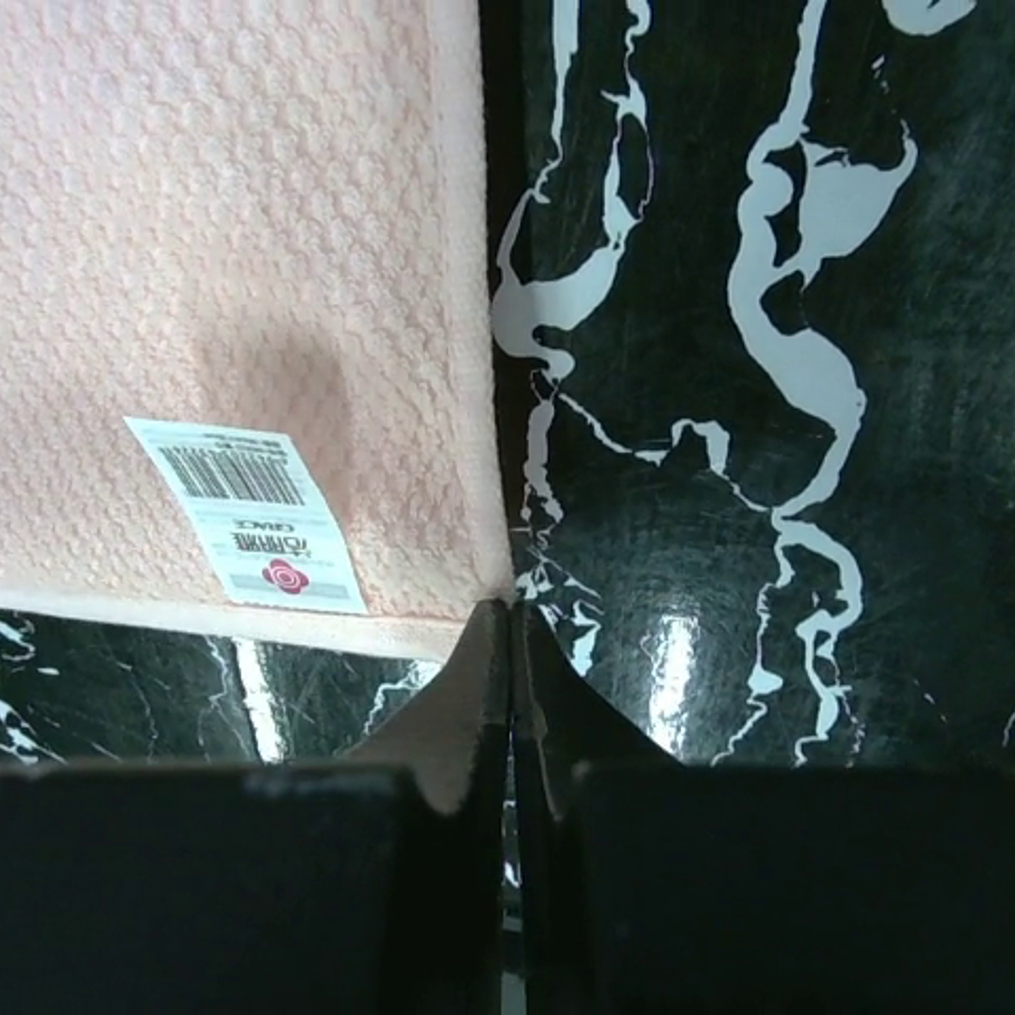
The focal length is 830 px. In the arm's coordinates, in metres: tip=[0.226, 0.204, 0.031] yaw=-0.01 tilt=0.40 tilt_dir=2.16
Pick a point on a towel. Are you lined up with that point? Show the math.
Towel: pixel (153, 210)
Spot straight below the gripper: (539, 551)
Error right in the picture ≈ -0.065 m
Error up in the picture ≈ 0.066 m
Picture right, in the arm's axes = (cos(yaw), sin(yaw)) = (cos(-0.01), sin(-0.01)) = (1.000, -0.010)
Picture up, in the arm's axes = (-sin(yaw), cos(yaw)) = (0.010, 1.000)
Move = error right · picture right + error up · picture up = -0.065 · (1.000, -0.010) + 0.066 · (0.010, 1.000) = (-0.064, 0.067) m
Target = tip + move = (0.226, 0.204) + (-0.064, 0.067) = (0.162, 0.271) m
Distance to move = √((-0.064)² + 0.067²) = 0.093 m
Lined up (within 0.02 m)? 0.093 ≥ 0.02, so no
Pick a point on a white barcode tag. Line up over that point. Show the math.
White barcode tag: pixel (269, 533)
Spot straight below the gripper: (539, 551)
Error right in the picture ≈ -0.053 m
Error up in the picture ≈ 0.004 m
Picture right, in the arm's axes = (cos(yaw), sin(yaw)) = (cos(-0.01), sin(-0.01)) = (1.000, -0.010)
Picture up, in the arm's axes = (-sin(yaw), cos(yaw)) = (0.010, 1.000)
Move = error right · picture right + error up · picture up = -0.053 · (1.000, -0.010) + 0.004 · (0.010, 1.000) = (-0.053, 0.005) m
Target = tip + move = (0.226, 0.204) + (-0.053, 0.005) = (0.173, 0.209) m
Distance to move = √((-0.053)² + 0.005²) = 0.053 m
Lined up to begin with (within 0.02 m)? 0.053 ≥ 0.02, so no
